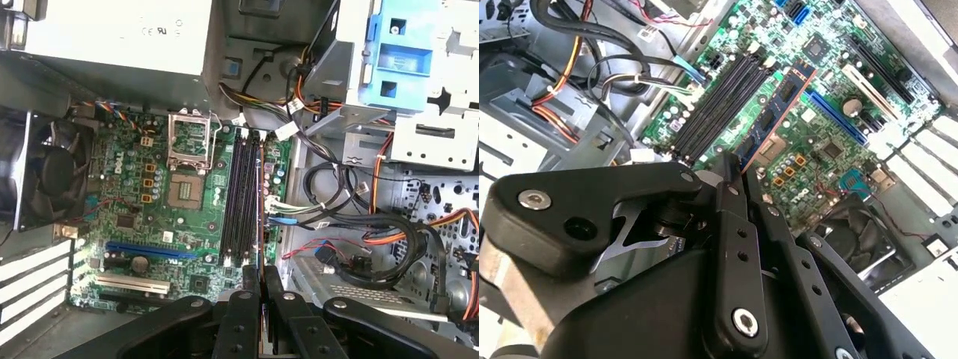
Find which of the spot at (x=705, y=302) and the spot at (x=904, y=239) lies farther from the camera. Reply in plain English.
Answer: Seen from the camera, of the spot at (x=705, y=302) and the spot at (x=904, y=239) the further one is the spot at (x=904, y=239).
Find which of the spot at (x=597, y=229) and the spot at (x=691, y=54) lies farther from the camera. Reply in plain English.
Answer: Seen from the camera, of the spot at (x=597, y=229) and the spot at (x=691, y=54) the further one is the spot at (x=691, y=54).
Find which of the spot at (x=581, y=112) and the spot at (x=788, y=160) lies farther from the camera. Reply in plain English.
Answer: Seen from the camera, of the spot at (x=581, y=112) and the spot at (x=788, y=160) the further one is the spot at (x=788, y=160).
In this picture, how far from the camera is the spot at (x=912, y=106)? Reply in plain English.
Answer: The depth at the spot at (x=912, y=106) is 33.8 centimetres.
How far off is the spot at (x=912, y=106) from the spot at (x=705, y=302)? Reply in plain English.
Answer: distance from the spot at (x=705, y=302) to the spot at (x=912, y=106) is roughly 36.2 centimetres
